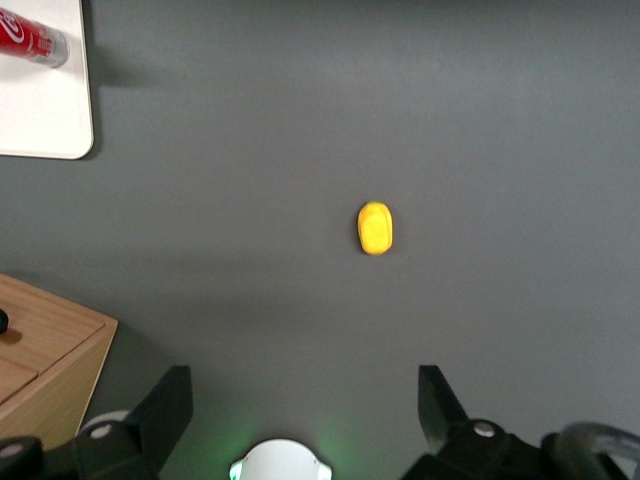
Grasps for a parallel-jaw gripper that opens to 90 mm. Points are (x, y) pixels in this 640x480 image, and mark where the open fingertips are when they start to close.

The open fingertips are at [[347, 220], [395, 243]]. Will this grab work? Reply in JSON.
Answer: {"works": true}

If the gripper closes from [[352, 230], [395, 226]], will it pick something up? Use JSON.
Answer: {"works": true}

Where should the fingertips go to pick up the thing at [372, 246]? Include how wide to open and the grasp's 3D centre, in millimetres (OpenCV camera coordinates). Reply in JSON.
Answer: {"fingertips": [[351, 226], [396, 226]], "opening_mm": 69, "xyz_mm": [76, -21, 593]}

